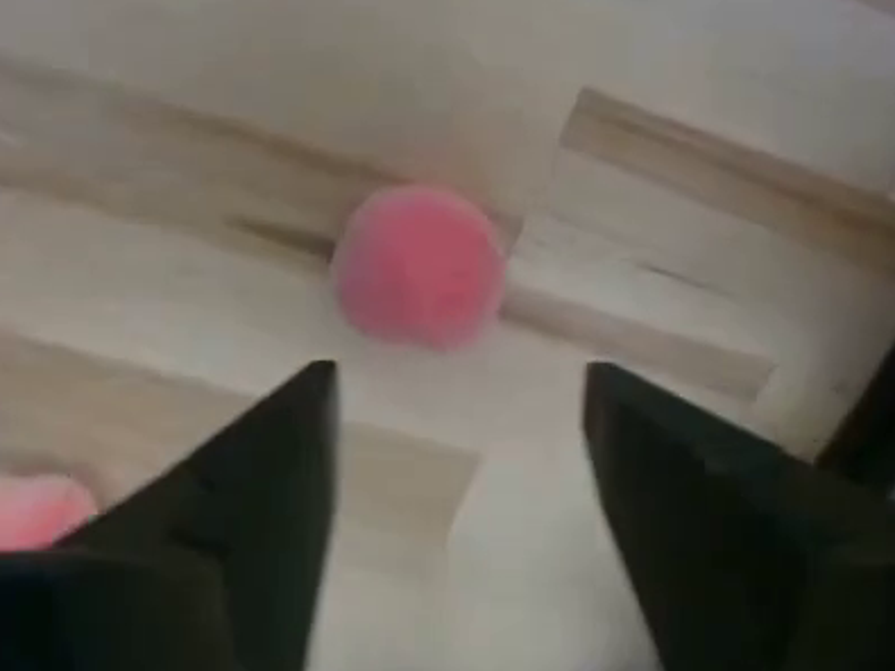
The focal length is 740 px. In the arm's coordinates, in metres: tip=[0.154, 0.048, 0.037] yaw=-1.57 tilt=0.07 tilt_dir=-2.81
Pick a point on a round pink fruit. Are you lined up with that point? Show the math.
Round pink fruit: at (420, 268)
Where the gripper would land: (466, 304)
Error right in the picture: about -0.008 m
Error up in the picture: about 0.007 m
Picture right, in the arm's axes = (cos(yaw), sin(yaw)) = (cos(-1.57), sin(-1.57)) = (0.001, -1.000)
Picture up, in the arm's axes = (-sin(yaw), cos(yaw)) = (1.000, 0.001)
Move = error right * picture right + error up * picture up = -0.008 * (0.001, -1.000) + 0.007 * (1.000, 0.001) = (0.007, 0.008) m
Goal = tip + move = (0.154, 0.048) + (0.007, 0.008) = (0.161, 0.056) m
Distance to move = sqrt(0.007^2 + 0.008^2) = 0.011 m
Lined up (within 0.02 m)? 0.011 < 0.02, so yes
